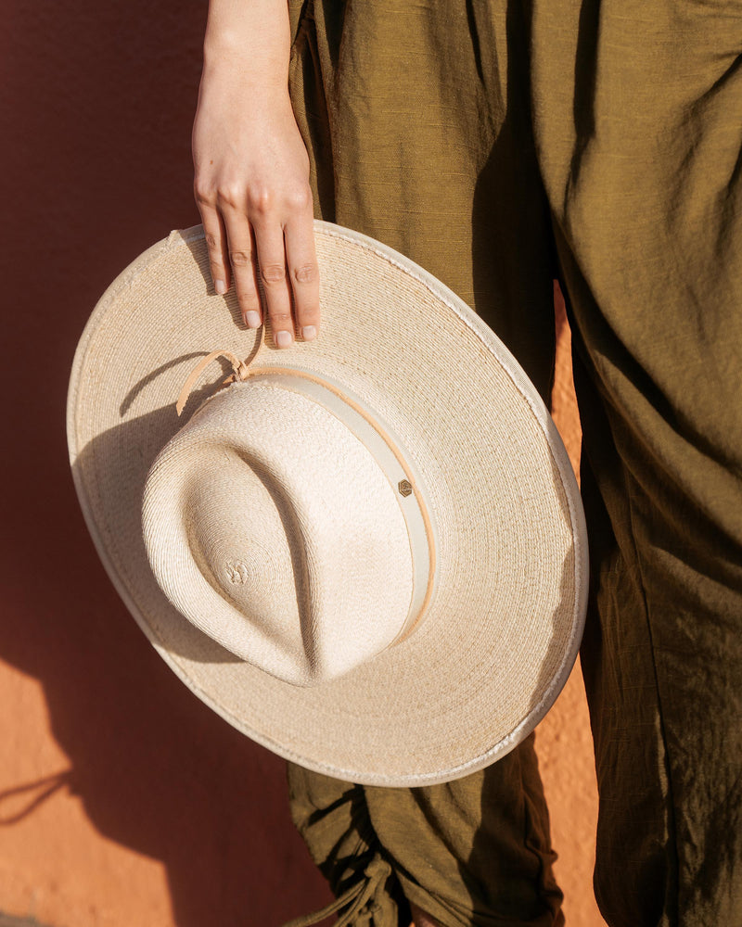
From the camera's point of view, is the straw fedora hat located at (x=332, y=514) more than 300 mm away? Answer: Yes
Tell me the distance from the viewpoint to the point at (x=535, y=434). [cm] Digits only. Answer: 67.9
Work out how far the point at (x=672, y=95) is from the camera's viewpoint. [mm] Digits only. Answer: 643
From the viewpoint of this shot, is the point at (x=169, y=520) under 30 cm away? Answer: No
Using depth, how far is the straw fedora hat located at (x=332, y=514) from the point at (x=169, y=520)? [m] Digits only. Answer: 0.120
